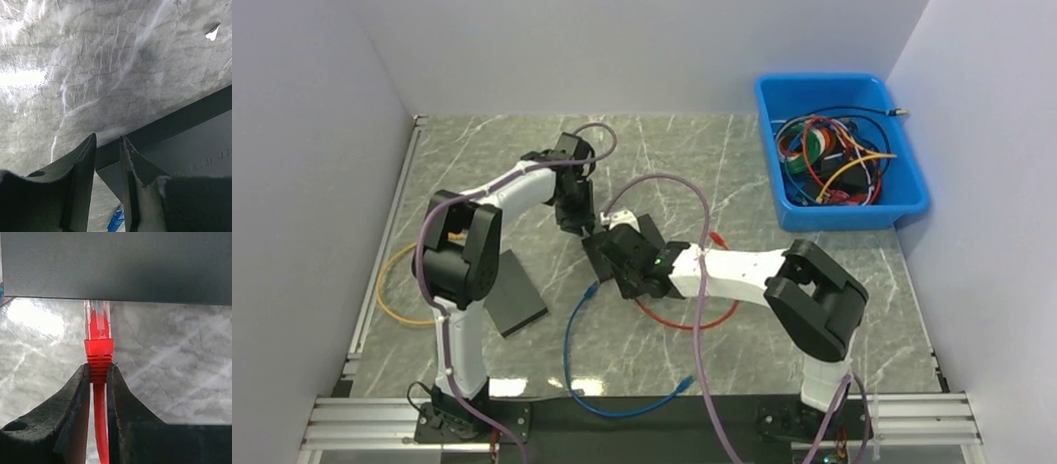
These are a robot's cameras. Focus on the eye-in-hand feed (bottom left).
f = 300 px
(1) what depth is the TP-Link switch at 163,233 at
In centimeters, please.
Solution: ~12.6 centimeters.
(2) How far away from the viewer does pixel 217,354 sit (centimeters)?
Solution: ~16.7 centimeters.
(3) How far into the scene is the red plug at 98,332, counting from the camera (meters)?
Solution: ~0.138 meters.
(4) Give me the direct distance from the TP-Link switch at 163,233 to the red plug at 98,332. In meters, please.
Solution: ~0.052 meters.
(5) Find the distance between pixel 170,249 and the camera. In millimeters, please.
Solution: ~128 millimeters.
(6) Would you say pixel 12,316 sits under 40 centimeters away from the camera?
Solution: Yes.
